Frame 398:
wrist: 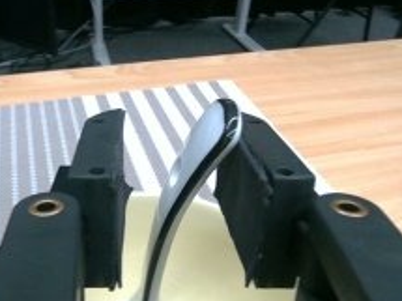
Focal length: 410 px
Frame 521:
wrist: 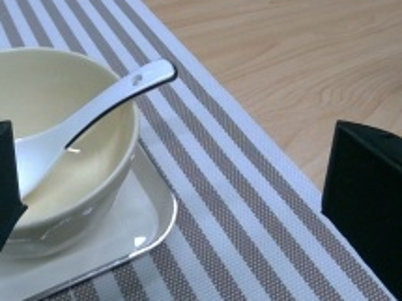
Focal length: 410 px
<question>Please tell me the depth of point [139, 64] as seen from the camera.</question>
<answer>approx. 33 cm</answer>
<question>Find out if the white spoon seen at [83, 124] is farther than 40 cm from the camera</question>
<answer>nope</answer>
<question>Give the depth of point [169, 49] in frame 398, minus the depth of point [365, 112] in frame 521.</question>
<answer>167 cm</answer>
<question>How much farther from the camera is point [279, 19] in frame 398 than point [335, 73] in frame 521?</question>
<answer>207 cm</answer>
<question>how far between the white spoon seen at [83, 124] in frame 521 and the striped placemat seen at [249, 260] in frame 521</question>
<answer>approx. 12 cm</answer>
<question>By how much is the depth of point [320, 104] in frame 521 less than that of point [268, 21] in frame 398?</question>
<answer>205 cm</answer>
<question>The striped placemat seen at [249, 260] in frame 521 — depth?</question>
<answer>approx. 23 cm</answer>
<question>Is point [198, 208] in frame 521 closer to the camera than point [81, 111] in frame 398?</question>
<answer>yep</answer>
